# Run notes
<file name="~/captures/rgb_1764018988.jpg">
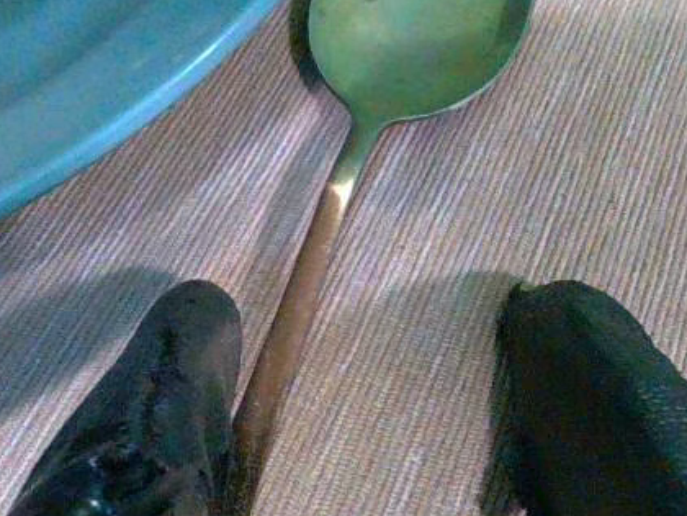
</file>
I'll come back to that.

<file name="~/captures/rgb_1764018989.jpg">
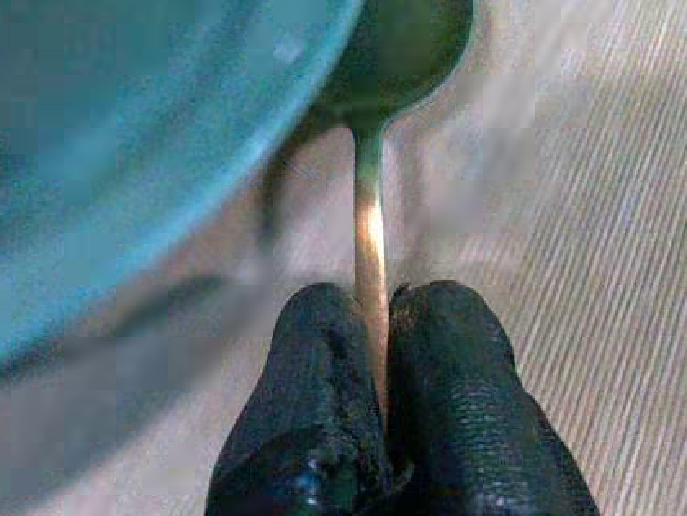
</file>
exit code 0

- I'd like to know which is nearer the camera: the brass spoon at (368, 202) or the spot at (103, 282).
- the spot at (103, 282)
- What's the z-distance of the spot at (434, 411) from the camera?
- 6.9 cm
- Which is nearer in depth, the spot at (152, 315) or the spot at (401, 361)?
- the spot at (401, 361)
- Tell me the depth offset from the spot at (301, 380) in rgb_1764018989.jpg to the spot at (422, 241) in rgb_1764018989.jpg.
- 5.4 cm
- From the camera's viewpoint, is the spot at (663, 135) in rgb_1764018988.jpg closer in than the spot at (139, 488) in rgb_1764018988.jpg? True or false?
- false
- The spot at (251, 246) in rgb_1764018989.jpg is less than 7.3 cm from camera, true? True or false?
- false
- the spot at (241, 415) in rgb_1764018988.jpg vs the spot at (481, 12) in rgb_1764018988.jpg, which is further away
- the spot at (481, 12) in rgb_1764018988.jpg
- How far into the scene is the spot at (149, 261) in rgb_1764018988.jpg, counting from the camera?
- 10.5 cm
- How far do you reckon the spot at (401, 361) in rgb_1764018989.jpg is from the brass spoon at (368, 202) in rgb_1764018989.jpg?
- 4.0 cm
